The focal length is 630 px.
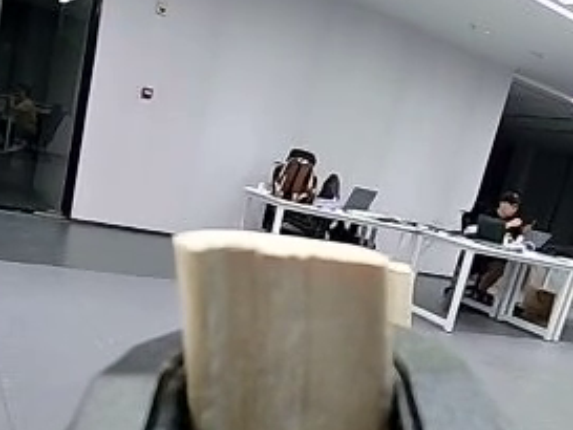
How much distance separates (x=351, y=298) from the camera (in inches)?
2.72

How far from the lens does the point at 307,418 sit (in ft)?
0.227

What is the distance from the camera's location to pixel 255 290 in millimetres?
69

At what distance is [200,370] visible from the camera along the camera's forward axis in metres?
0.071

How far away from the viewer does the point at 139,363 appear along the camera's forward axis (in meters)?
0.075

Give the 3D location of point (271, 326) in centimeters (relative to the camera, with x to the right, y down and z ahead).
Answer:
(-0.2, 1.2, 6.9)

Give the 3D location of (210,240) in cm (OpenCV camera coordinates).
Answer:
(-0.8, 0.3, 7.1)

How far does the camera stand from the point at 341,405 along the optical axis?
0.069 m

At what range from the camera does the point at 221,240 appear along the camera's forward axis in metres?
0.071

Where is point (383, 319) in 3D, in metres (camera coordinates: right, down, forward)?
(0.011, 0.012, 0.069)

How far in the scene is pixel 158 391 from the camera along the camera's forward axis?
70mm

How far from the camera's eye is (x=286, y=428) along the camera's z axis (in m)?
0.069
